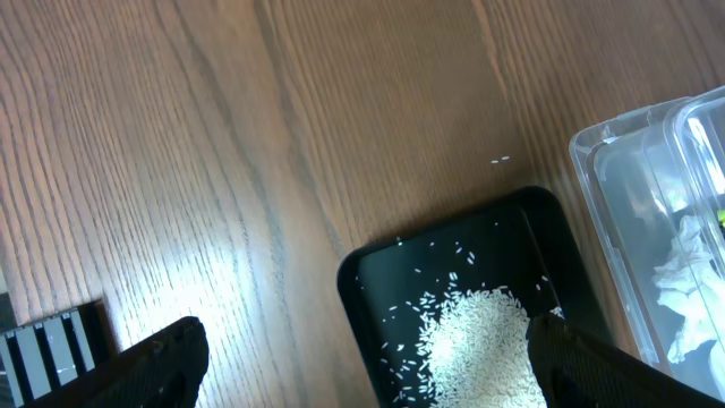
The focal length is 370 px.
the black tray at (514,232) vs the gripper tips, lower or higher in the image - higher
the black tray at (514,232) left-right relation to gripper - right
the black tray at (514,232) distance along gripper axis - 8 inches
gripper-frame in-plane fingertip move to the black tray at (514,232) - right by 5 inches and down by 4 inches
